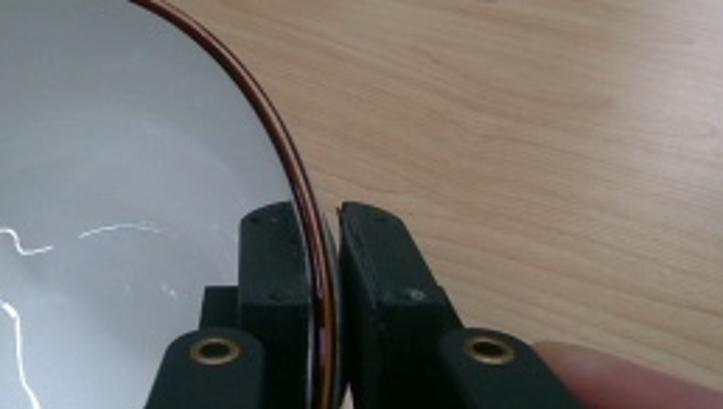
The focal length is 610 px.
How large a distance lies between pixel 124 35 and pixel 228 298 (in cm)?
6.9

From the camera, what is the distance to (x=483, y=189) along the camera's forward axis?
26.8 cm

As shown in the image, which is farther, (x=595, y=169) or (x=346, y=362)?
(x=595, y=169)

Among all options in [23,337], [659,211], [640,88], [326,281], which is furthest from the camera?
[640,88]

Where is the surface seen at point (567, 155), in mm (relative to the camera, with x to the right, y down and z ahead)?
(88, -21, 282)

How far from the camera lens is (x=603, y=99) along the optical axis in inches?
12.03

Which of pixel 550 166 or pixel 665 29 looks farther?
pixel 665 29

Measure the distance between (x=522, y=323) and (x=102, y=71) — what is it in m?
0.166

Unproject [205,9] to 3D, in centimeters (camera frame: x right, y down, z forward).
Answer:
(-9.3, -11.6, 35.6)

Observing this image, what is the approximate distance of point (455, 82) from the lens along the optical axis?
1.027ft

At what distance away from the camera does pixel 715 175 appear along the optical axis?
276 millimetres

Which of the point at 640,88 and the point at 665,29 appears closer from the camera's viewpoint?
the point at 640,88

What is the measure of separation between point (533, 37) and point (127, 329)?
10.38 inches

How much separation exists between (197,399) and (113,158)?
4.34 inches

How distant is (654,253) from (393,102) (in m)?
0.129

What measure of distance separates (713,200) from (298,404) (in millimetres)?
241

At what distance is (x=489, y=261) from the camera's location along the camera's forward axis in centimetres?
24.4

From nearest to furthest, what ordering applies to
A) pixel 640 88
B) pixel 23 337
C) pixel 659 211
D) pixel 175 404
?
pixel 175 404 < pixel 23 337 < pixel 659 211 < pixel 640 88

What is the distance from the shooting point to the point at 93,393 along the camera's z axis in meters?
0.155

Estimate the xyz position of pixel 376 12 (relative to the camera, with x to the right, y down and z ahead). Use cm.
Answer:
(0.7, -10.9, 35.3)

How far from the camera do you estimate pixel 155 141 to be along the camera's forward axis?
0.147 metres

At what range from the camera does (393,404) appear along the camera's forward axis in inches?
3.05

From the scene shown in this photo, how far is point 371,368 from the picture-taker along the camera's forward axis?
0.078m
